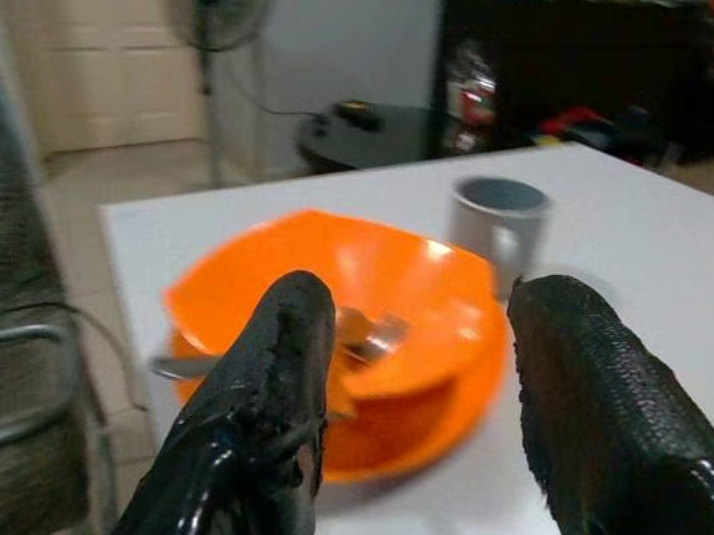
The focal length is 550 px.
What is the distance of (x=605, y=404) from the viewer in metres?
0.062

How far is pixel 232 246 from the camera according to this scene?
37.4 centimetres

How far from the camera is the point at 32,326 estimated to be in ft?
2.629

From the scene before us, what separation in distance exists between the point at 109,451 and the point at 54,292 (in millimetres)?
262

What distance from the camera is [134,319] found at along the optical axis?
404 millimetres

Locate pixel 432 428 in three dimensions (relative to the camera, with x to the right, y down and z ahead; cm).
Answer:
(4.4, 9.3, 31.5)

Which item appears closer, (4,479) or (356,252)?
(356,252)

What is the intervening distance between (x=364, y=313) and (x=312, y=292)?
0.290 metres

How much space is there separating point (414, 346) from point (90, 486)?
0.568 meters

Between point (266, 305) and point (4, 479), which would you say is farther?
point (4, 479)

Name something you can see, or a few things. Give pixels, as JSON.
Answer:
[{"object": "orange plate", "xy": [473, 384]}]

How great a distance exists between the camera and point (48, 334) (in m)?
0.801

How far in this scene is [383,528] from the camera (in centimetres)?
28.7

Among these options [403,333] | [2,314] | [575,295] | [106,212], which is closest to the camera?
[575,295]

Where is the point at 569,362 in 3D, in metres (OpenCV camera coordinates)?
(0.028, 0.013, 0.071)

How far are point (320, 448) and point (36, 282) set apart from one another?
885mm

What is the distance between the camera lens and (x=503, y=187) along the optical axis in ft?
1.517

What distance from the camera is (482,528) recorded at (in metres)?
0.290
